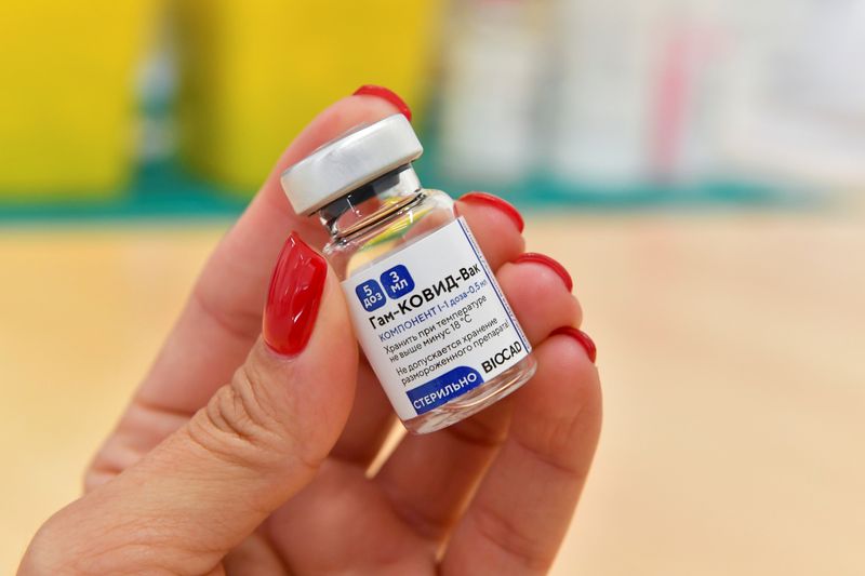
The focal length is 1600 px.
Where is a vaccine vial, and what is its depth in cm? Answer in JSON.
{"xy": [411, 277], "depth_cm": 20.9}
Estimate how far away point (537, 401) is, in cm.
22.4
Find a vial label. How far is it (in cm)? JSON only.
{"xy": [434, 320], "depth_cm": 21.0}
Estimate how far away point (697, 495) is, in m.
0.29
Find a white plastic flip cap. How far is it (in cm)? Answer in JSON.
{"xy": [349, 163], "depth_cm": 20.7}
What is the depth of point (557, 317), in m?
0.23
